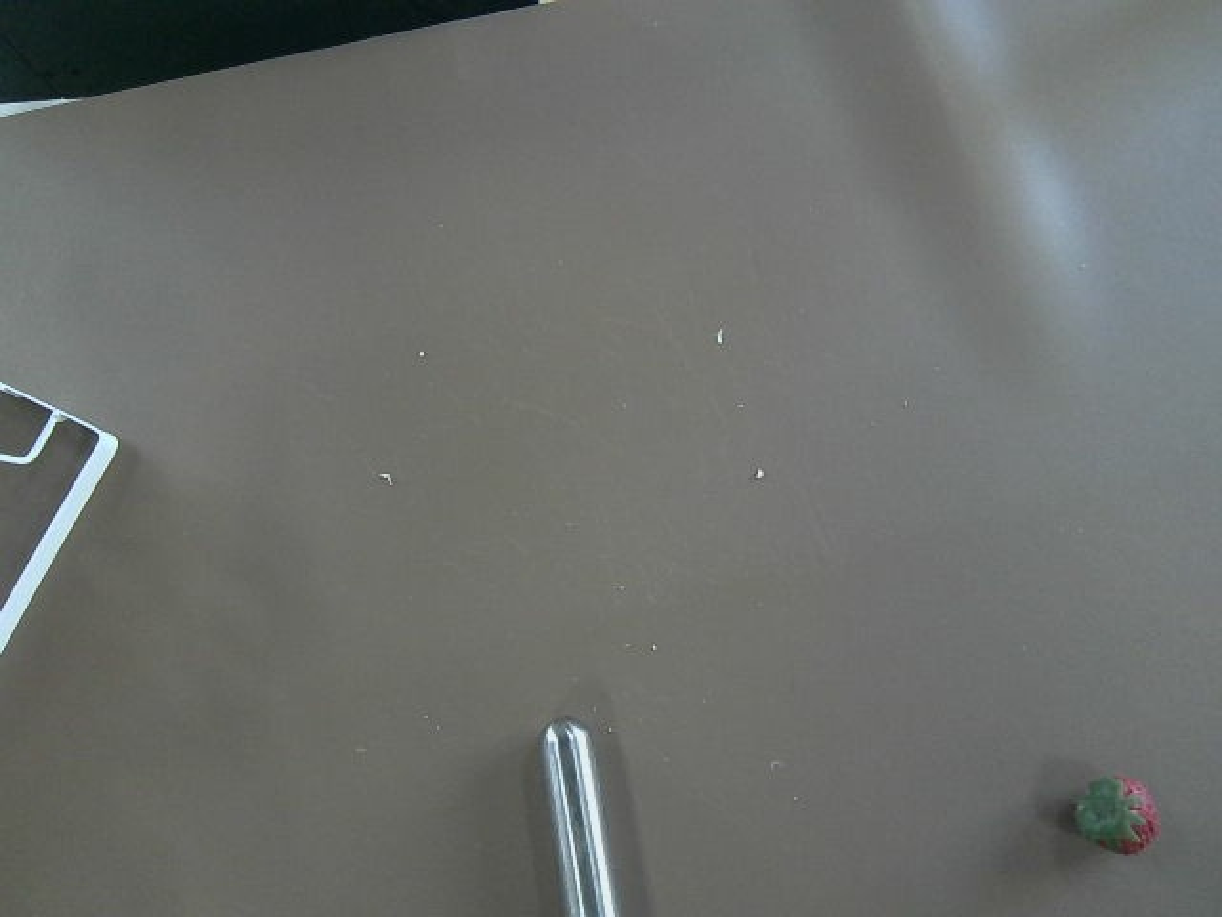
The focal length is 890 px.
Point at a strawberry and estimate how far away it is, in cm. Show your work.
Location: (1117, 812)
Endpoints: (1102, 844), (1139, 782)
Apparent span = sqrt((1139 - 1102)^2 + (844 - 782)^2) = 72 px
Real span: about 3.1 cm
Distance = focal length * real span / apparent span = 890 * 3.1 / 72 = 38.3 cm
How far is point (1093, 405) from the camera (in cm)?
43.9
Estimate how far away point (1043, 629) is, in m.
0.417
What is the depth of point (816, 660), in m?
0.411
